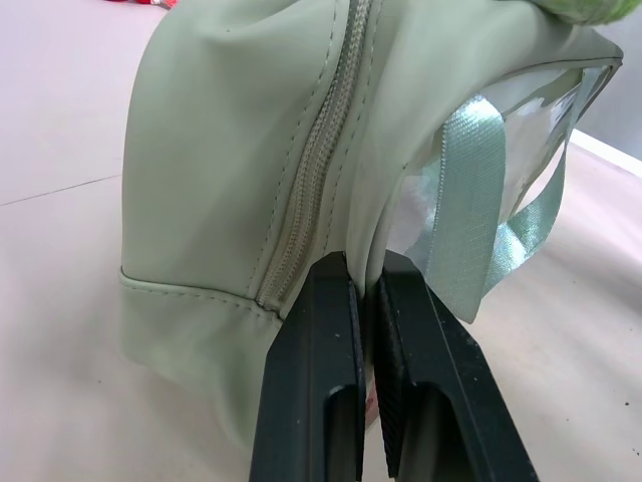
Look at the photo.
Query: how far away is the surface at (382, 266) from the camera in this shot
(in centimetres) Leave out the unit.
Result: 8.2
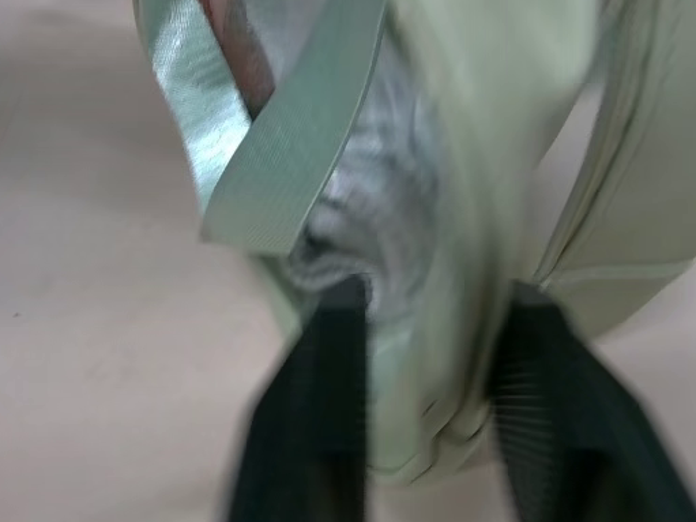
Query: how far away is the surface at (218, 275) from the camera in this shot
(in centimetres) Leave out the unit.
Result: 19.6
